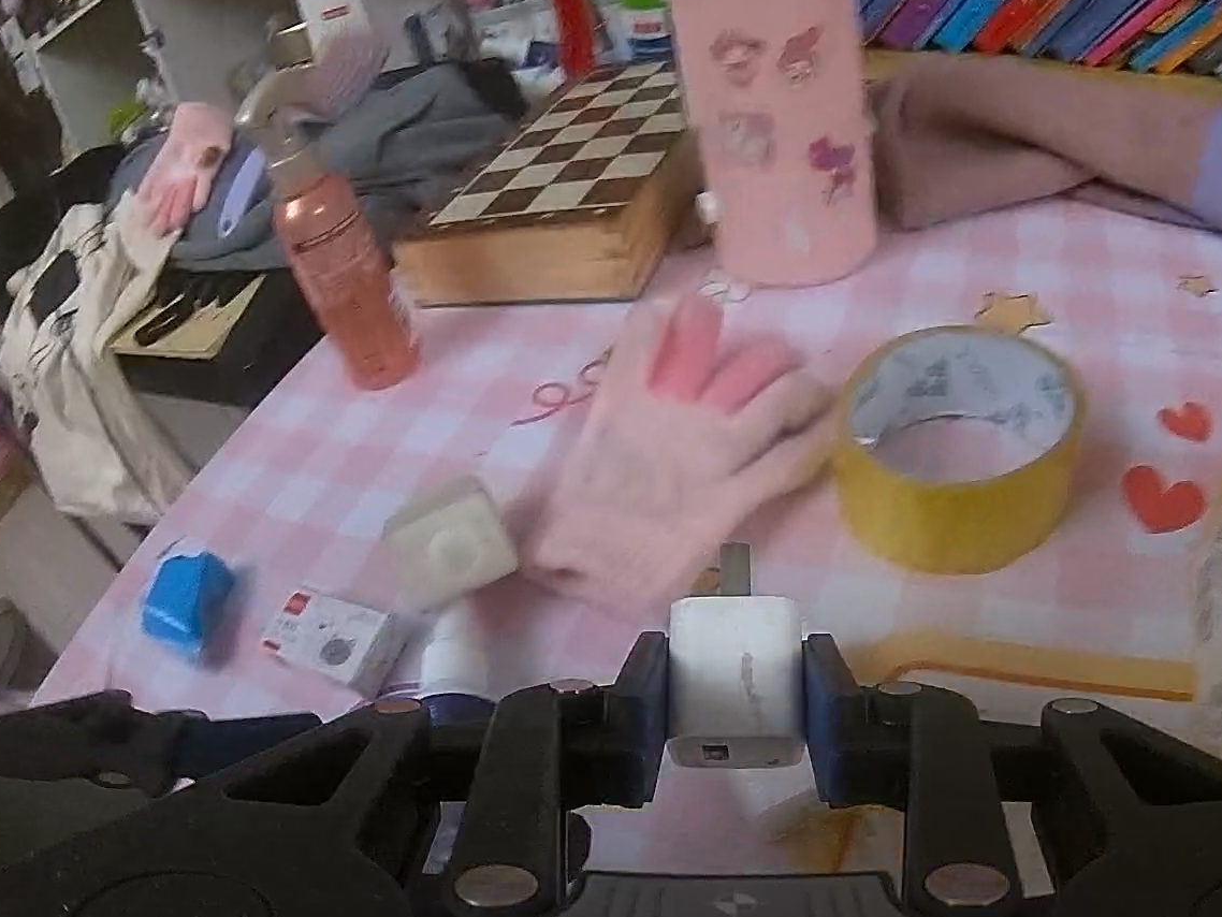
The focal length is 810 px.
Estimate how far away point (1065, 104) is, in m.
0.41
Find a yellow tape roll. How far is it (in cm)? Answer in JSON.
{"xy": [969, 525], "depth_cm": 25.2}
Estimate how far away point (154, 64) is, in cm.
84.1
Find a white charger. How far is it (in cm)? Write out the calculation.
Position in the image: (736, 646)
Edge pixels: (670, 656), (801, 656)
Apparent size = 801 - 670 = 131 px
Physical size: about 2.2 cm
Distance = focal length * physical size / apparent size = 810 * 2.2 / 131 = 13.6 cm
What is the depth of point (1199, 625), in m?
0.23
